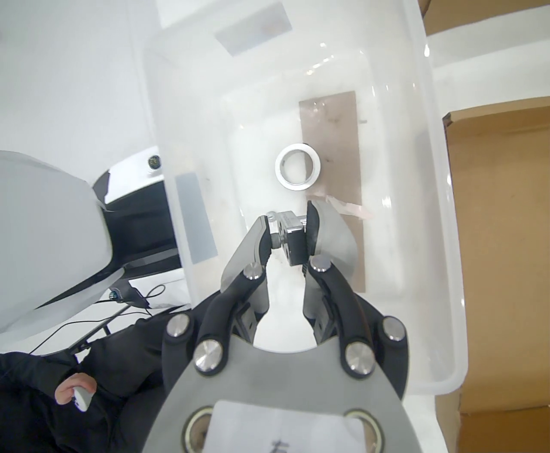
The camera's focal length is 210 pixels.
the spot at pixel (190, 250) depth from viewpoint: 167 millimetres
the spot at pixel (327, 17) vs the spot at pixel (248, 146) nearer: The spot at pixel (327, 17)
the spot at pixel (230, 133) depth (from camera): 248 millimetres
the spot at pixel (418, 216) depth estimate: 205 millimetres
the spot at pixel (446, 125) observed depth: 146 millimetres
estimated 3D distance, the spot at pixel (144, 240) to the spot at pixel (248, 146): 638 millimetres
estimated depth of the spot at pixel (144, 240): 684 millimetres
